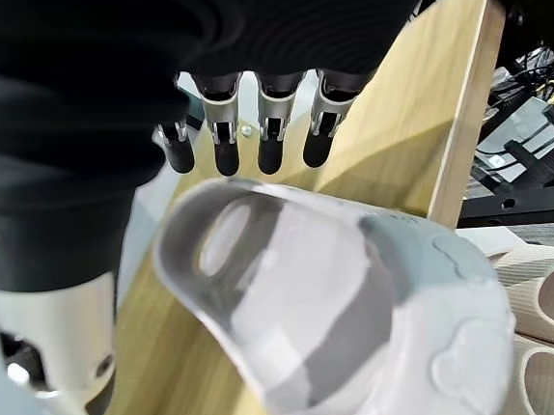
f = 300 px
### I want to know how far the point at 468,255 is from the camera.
9.0 cm

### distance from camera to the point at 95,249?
5.8 cm

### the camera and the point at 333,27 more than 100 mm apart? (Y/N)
N

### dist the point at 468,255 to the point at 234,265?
12.3 cm

